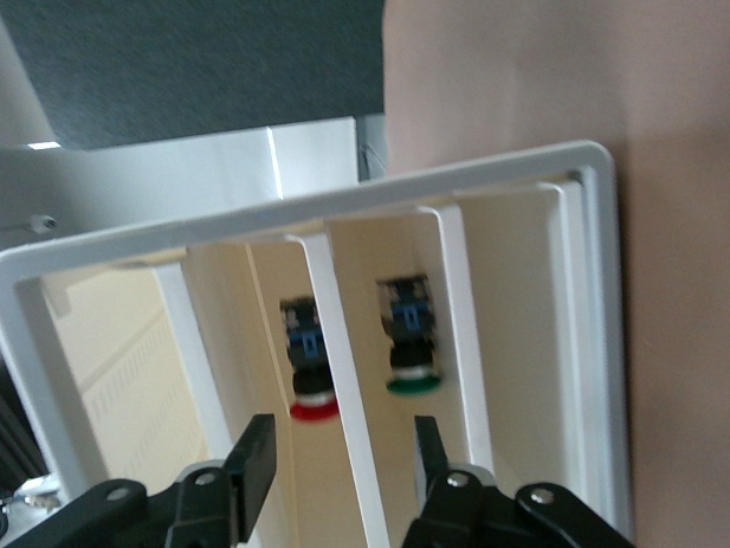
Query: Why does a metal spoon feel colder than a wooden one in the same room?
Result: Metal conducts heat away from your hand faster than wood does.
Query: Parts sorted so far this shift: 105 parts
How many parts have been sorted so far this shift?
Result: 105 parts
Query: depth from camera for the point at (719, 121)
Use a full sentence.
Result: Along the camera's viewing axis, the point at (719, 121) is 7.1 inches out.
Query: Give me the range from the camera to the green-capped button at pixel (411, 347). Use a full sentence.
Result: The picture puts the green-capped button at pixel (411, 347) at a depth of 12.0 inches.
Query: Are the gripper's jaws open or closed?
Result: The jaws are open, with a clear gap between them.
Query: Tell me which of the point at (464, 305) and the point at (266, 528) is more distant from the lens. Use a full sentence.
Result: Comparing how far the point at (464, 305) and the point at (266, 528) are from the camera, the farther is the point at (266, 528).
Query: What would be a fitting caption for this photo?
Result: A gripper reaches toward a divided bin holding two push buttons, one red and one green.
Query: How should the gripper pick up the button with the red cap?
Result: Grip it gently around its dark body, keeping the jaws clear of the bin's dividers and avoiding pressing the cap.
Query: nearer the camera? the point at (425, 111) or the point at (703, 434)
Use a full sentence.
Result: Of the point at (425, 111) and the point at (703, 434), the camera is closer to the point at (703, 434).
